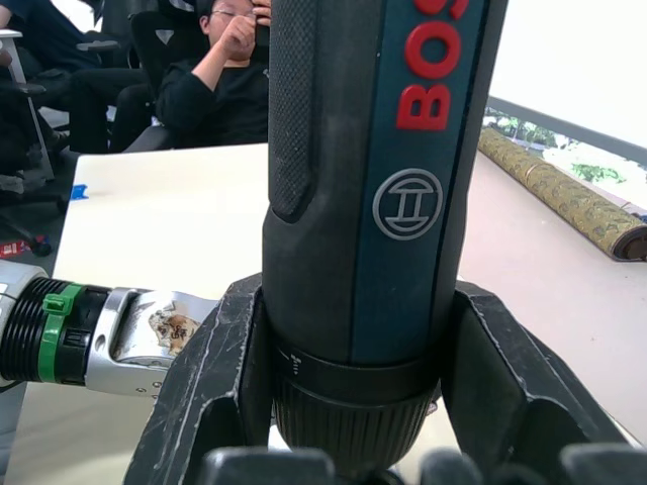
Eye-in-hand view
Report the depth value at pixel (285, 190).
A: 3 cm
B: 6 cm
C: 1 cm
B: 6 cm
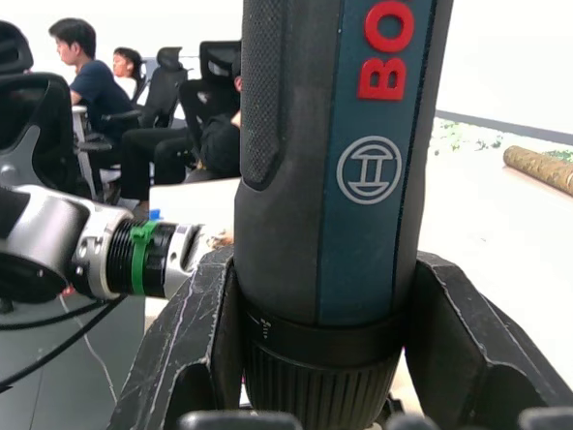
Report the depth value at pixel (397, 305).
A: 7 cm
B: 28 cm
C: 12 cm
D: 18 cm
A: 7 cm
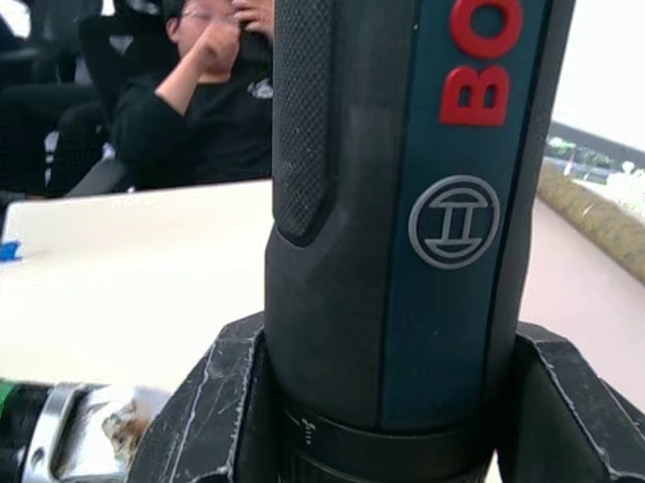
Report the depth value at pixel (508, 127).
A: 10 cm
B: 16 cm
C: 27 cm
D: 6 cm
D: 6 cm
